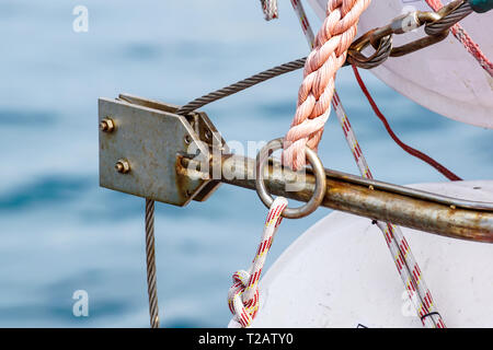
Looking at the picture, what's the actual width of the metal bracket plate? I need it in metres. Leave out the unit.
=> 0.11
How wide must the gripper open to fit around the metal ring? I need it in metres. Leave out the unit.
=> 0.08
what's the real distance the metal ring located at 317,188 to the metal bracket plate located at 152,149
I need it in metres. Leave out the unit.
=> 0.23
